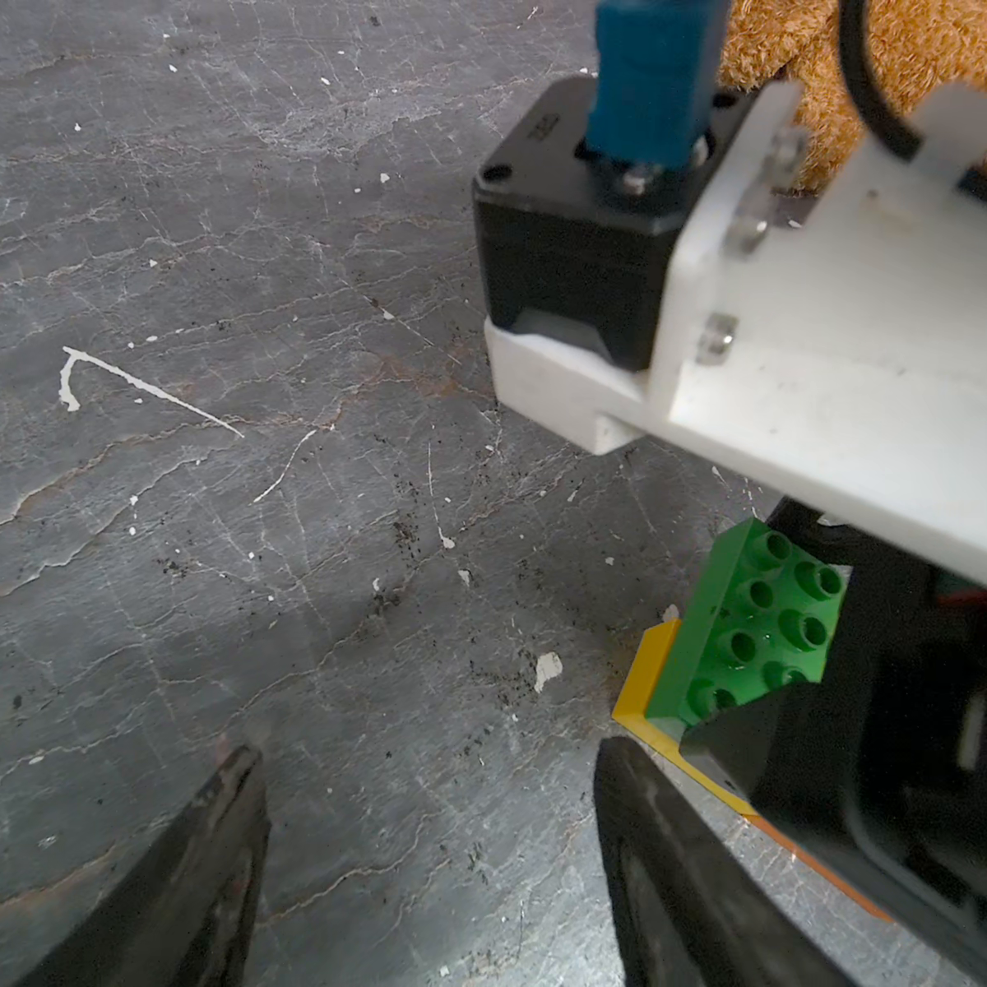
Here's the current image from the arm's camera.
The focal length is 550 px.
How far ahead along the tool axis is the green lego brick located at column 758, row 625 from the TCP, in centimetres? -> about 6.1cm
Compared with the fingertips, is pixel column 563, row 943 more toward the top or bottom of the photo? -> bottom
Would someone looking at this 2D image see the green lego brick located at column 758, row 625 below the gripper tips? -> no
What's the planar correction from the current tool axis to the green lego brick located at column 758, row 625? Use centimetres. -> right: 9.3cm and down: 2.1cm
